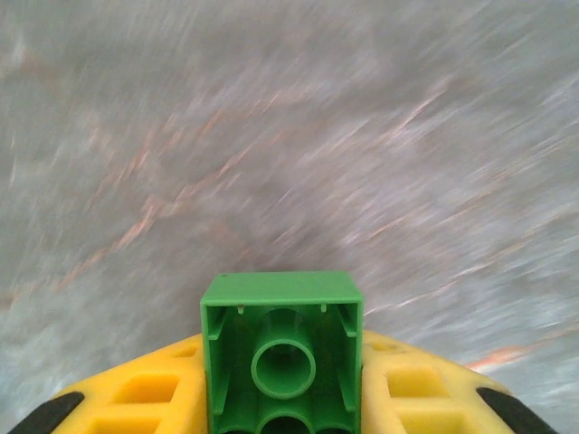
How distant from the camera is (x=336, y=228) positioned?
0.395 ft

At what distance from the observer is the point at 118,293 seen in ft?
0.387

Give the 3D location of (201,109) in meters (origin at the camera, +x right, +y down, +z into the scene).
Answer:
(-0.028, -0.036, 0.119)

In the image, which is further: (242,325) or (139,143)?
(139,143)

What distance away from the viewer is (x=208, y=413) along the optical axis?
0.061 m

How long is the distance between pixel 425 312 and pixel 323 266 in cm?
3.9

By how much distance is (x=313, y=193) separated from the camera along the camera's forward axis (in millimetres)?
120

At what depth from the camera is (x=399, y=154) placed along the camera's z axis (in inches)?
4.77

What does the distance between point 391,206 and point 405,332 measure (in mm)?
43

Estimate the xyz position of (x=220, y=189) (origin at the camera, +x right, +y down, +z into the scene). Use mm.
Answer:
(-22, -10, 119)

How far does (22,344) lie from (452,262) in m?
0.148

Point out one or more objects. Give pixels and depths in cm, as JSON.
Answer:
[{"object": "green brick", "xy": [282, 353], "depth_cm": 8.2}]

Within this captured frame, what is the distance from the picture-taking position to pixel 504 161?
0.402ft

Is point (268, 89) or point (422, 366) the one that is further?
point (268, 89)

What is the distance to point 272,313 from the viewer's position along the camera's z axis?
0.260 ft

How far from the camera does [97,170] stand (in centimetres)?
11.8

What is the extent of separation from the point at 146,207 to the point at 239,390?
6.7 cm

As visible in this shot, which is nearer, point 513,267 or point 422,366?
point 422,366
